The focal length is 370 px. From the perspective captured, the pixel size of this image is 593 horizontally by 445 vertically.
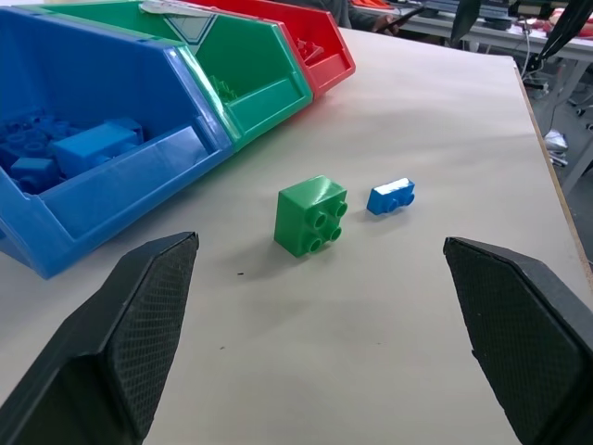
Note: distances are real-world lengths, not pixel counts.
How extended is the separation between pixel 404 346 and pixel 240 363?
2.64 inches

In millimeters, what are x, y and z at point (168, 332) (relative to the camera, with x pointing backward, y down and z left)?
(-79, 24, 28)

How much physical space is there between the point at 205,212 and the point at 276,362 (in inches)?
4.04

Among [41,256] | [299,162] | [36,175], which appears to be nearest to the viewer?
[41,256]

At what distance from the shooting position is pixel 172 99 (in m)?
0.20

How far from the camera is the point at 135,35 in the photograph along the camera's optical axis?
7.91 inches

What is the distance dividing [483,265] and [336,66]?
0.33 m

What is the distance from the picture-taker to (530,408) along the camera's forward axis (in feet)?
0.22

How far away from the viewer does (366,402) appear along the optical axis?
0.419 feet

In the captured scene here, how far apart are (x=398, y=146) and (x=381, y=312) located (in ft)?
0.61

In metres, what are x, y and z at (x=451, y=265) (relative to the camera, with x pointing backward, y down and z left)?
(-0.100, 0.012, -0.043)

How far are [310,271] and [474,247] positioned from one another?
102 mm

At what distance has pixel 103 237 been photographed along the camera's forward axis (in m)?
0.15

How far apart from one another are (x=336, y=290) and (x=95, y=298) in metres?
0.12

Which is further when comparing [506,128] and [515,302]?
[506,128]

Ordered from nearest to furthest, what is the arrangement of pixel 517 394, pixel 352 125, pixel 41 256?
1. pixel 517 394
2. pixel 41 256
3. pixel 352 125

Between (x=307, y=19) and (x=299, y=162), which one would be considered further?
(x=307, y=19)

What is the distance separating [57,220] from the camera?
13.3 centimetres

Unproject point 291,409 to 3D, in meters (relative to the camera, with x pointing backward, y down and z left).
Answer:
(-0.124, 0.064, 0.001)

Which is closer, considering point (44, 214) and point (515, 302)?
point (515, 302)

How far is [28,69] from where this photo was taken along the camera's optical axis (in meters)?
0.24

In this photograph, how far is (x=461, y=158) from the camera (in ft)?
0.99

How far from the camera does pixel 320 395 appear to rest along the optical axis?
0.13 meters
